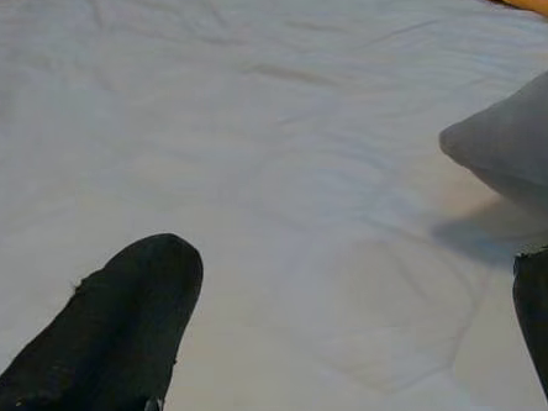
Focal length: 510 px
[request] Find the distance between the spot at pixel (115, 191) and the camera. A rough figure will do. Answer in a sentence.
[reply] The depth of the spot at pixel (115, 191) is 42 centimetres.
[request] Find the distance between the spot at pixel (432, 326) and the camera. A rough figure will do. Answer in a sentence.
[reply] The depth of the spot at pixel (432, 326) is 28 centimetres.
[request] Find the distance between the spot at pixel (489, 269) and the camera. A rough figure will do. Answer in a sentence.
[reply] The depth of the spot at pixel (489, 269) is 30 centimetres.
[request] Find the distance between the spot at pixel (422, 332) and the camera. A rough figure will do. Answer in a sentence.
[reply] The depth of the spot at pixel (422, 332) is 28 centimetres.
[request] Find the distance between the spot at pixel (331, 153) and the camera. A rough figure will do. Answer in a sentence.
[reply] The depth of the spot at pixel (331, 153) is 42 centimetres.
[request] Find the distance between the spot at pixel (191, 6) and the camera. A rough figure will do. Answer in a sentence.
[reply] The depth of the spot at pixel (191, 6) is 75 centimetres.
